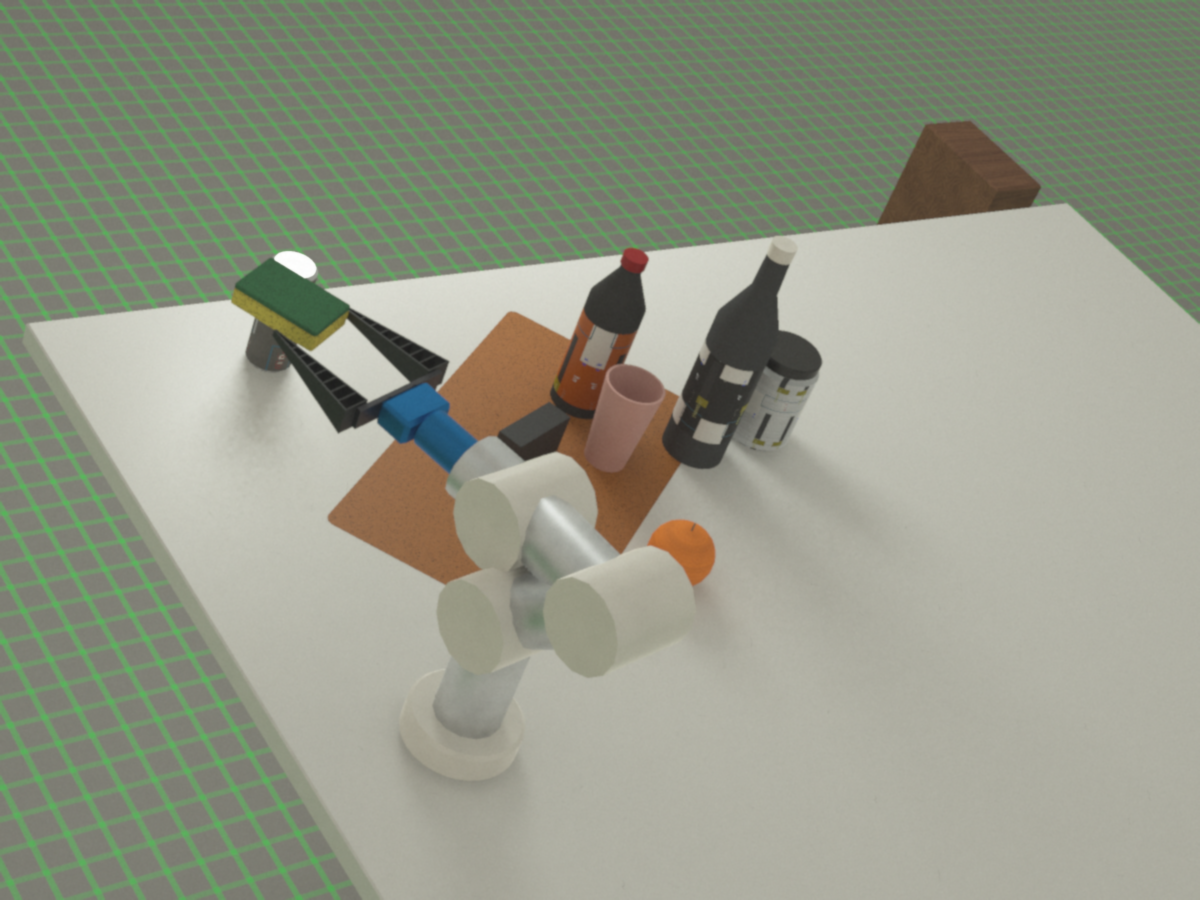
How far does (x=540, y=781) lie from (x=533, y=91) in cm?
282.7

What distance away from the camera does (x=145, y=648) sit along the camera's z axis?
3.028 m

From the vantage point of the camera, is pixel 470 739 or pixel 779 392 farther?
pixel 779 392

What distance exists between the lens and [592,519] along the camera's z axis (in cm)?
194.1

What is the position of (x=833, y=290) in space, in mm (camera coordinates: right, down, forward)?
(318, -217, 2885)

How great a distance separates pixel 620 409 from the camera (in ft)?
7.723

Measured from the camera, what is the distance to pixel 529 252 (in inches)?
162.72

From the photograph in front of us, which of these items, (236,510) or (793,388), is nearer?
(236,510)

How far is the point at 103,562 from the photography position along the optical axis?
3130mm

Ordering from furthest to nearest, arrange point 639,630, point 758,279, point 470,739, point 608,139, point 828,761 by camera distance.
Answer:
1. point 608,139
2. point 758,279
3. point 828,761
4. point 470,739
5. point 639,630

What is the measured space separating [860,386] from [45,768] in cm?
118.5

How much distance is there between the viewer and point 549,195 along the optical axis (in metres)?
4.318

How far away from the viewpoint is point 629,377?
240.3 cm

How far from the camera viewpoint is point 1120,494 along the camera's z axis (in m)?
2.728

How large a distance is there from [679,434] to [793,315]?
411 mm

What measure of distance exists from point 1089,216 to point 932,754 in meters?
3.043

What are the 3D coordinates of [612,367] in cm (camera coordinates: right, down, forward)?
(1.4, -9.3, 238.1)

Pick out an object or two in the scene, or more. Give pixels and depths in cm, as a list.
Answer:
- bottle (729,366): 238.7 cm
